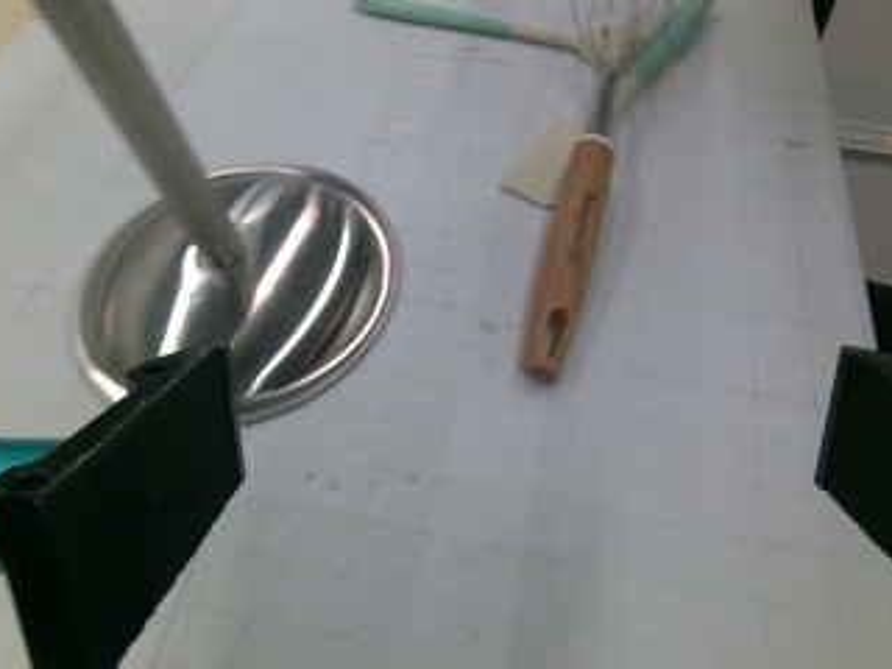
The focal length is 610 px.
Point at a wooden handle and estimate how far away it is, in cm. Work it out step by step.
Pixel: (581, 202)
Endpoints: (543, 251), (592, 263)
Size in the image = sqrt((592 - 543)^2 + (263 - 251)^2) = 50 px
Physical size ≈ 2.1 cm
Distance = focal length * physical size / size in the image = 610 * 2.1 / 50 = 25.6 cm
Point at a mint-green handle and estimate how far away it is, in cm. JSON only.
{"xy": [675, 40], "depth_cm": 35.3}
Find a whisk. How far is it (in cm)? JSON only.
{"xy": [617, 29], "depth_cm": 36.2}
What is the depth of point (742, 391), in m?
0.244
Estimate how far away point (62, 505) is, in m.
0.054
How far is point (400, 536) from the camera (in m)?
0.218
